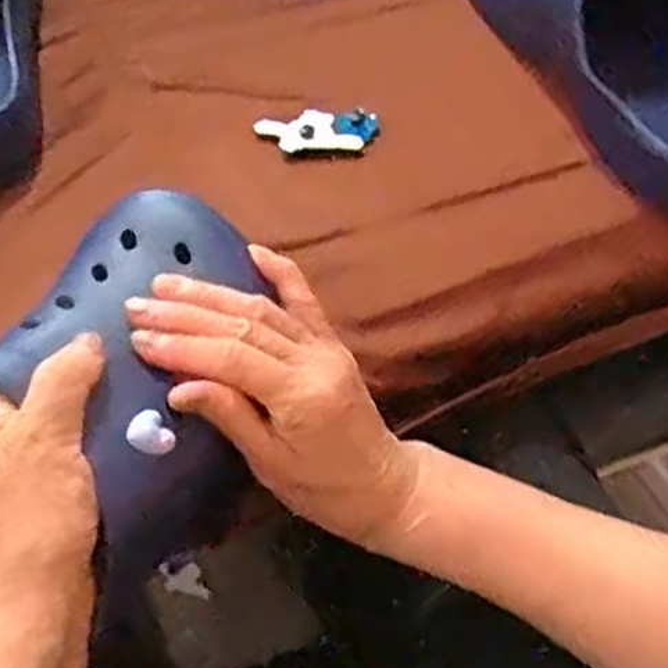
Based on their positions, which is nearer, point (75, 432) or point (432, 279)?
point (75, 432)

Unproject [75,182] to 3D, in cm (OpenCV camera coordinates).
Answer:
(-14.7, -8.6, 51.7)

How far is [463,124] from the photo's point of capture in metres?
0.667

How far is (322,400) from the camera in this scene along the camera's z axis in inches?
15.03

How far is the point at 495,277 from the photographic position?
19.06 inches

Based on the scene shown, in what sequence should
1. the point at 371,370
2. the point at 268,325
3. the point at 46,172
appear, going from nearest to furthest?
the point at 268,325 → the point at 371,370 → the point at 46,172

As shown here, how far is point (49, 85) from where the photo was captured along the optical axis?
1.897 feet

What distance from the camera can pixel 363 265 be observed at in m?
0.477

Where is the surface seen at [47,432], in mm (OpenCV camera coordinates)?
(-104, 36, 334)

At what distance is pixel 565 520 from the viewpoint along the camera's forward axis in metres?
0.408

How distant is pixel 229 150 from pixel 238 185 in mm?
25

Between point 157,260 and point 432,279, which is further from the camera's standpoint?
point 432,279

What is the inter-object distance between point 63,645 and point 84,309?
13.9cm

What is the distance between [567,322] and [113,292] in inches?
9.63

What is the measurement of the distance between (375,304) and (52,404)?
0.605 ft

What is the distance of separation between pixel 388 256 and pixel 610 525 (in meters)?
0.170

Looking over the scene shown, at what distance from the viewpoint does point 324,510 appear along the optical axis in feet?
1.299

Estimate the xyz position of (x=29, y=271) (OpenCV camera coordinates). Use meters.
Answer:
(-0.163, -0.034, 0.488)

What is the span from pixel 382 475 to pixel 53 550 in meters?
0.142

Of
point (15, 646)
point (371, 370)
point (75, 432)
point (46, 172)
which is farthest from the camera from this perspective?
point (46, 172)

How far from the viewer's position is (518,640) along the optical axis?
40.2 centimetres

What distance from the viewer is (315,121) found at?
1.815 ft

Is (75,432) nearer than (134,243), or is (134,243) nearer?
(75,432)
